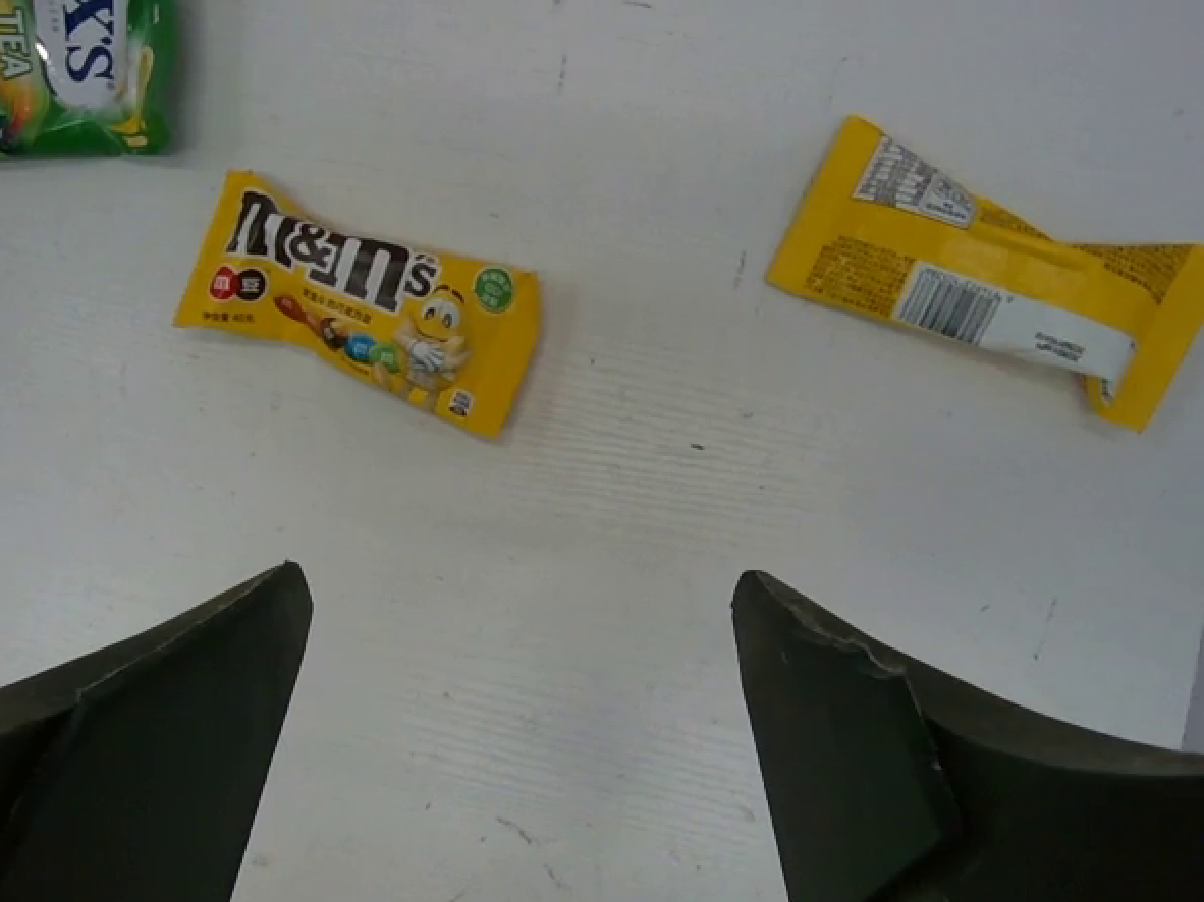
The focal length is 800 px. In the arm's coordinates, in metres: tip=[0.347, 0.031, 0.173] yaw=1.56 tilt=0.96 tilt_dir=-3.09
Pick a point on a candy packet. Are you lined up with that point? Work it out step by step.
Candy packet: at (375, 310)
Going straight down, the gripper lands at: (572, 571)
Error right in the picture ≈ -0.071 m
Error up in the picture ≈ 0.095 m
Picture right, in the arm's axes = (cos(yaw), sin(yaw)) = (cos(1.56), sin(1.56)) = (0.011, 1.000)
Picture up, in the arm's axes = (-sin(yaw), cos(yaw)) = (-1.000, 0.011)
Move = error right × picture right + error up × picture up = -0.071 × (0.011, 1.000) + 0.095 × (-1.000, 0.011) = (-0.096, -0.070) m
Goal = tip + move = (0.347, 0.031) + (-0.096, -0.070) = (0.251, -0.039) m
Length of the move = √((-0.096)² + (-0.070)²) = 0.119 m
Lined up (within 0.02 m)? 0.119 ≥ 0.02, so no
